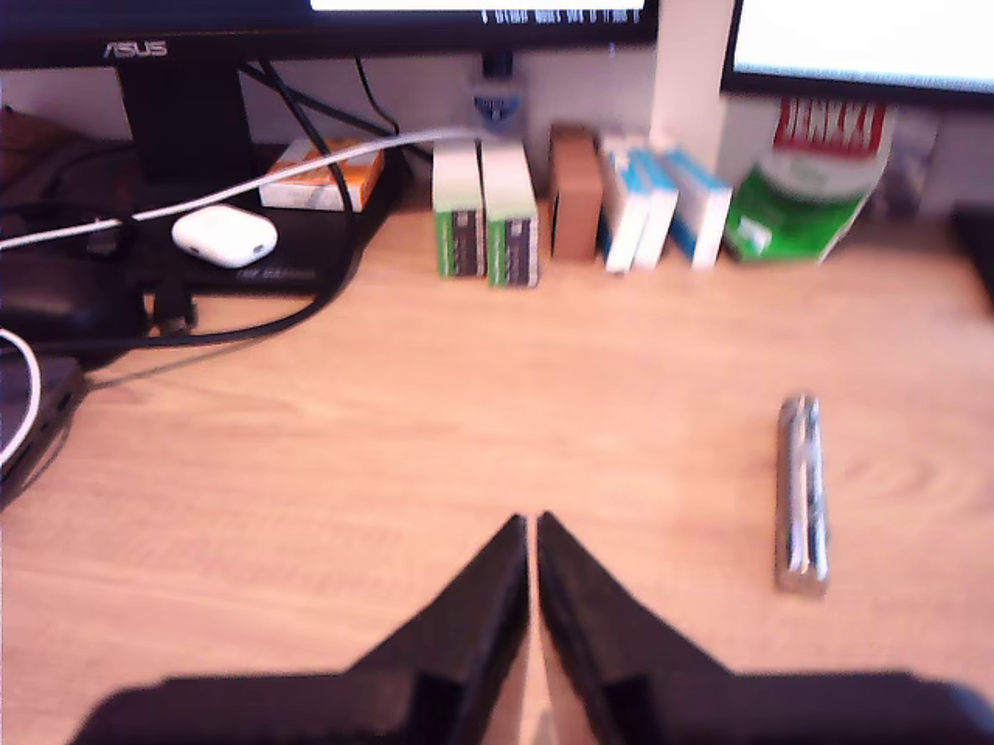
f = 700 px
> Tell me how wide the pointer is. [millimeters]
Maybe 18mm.
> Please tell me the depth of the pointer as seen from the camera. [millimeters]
Roughly 275mm.
